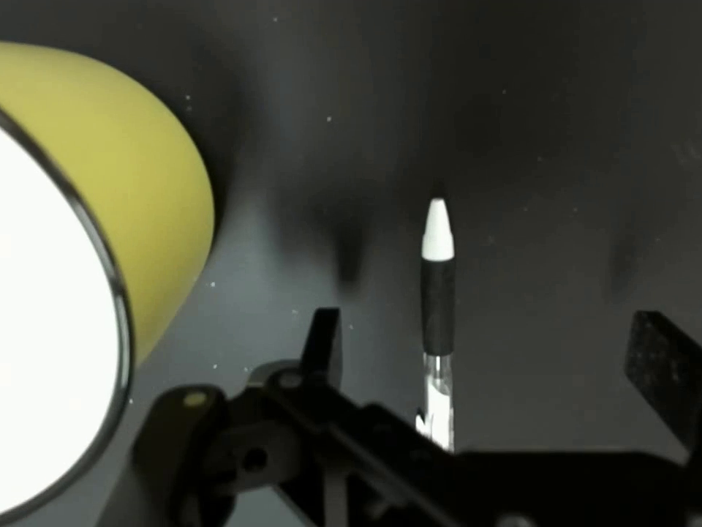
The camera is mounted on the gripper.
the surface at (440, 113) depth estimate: 16.7 cm
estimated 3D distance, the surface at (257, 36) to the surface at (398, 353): 11.5 cm
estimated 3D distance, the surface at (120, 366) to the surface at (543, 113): 13.9 cm
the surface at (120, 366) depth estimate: 9.9 cm
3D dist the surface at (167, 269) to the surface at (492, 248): 10.8 cm
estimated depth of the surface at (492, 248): 18.2 cm
